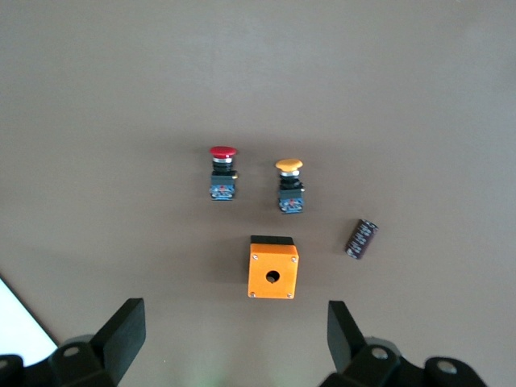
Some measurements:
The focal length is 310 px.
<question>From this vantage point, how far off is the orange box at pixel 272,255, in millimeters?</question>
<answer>466mm.</answer>
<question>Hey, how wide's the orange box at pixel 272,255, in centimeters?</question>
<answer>7.2cm.</answer>
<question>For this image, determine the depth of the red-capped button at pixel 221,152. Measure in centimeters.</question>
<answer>44.9cm.</answer>
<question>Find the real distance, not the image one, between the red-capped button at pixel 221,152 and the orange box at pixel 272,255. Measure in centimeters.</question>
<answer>17.0cm.</answer>
